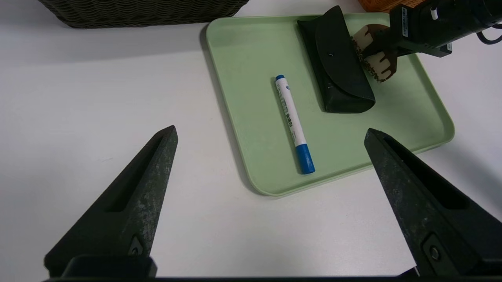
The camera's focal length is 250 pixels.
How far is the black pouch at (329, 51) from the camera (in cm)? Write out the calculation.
Physical size: about 16.3 cm
Edges: (316, 17), (353, 112)
Apparent size = sqrt((353 - 316)^2 + (112 - 17)^2) = 102 px
Distance = focal length * physical size / apparent size = 250 * 16.3 / 102 = 40.0 cm
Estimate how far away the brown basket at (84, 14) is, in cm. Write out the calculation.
Physical size: about 22.5 cm
Edges: (54, 14), (234, 14)
Apparent size = 234 - 54 = 180 px
Distance = focal length * physical size / apparent size = 250 * 22.5 / 180 = 31.2 cm
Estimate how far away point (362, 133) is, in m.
0.383
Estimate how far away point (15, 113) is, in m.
0.271
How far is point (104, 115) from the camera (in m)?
0.295
